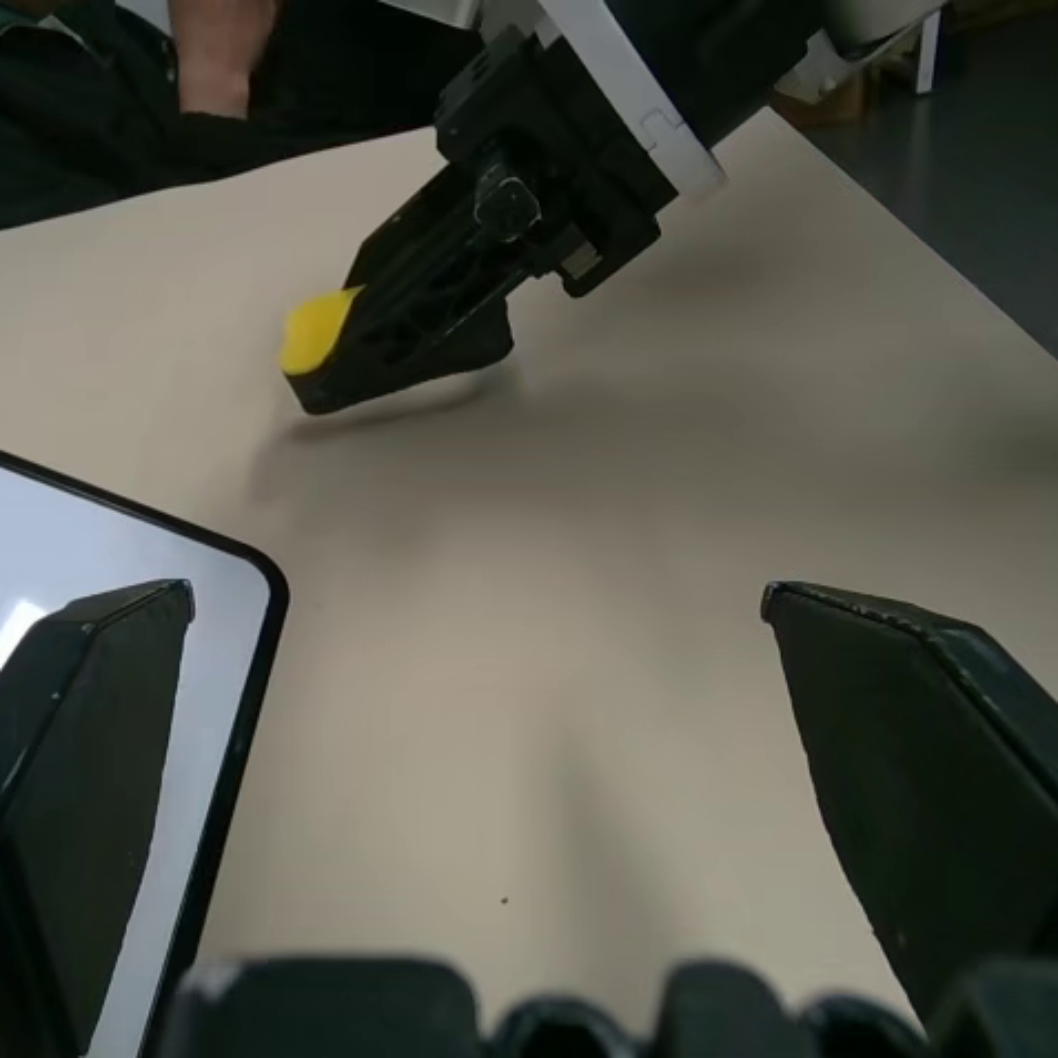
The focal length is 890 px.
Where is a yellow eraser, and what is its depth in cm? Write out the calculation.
Position in the image: (313, 327)
Endpoints: (291, 376), (328, 293)
Span in pixels = sqrt((328 - 291)^2 + (376 - 293)^2) = 91 px
Real span: about 2.9 cm
Distance = focal length * real span / span in pixels = 890 * 2.9 / 91 = 28.4 cm
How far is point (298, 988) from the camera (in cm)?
5.0
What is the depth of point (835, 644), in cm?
9.1
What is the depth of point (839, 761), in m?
0.09
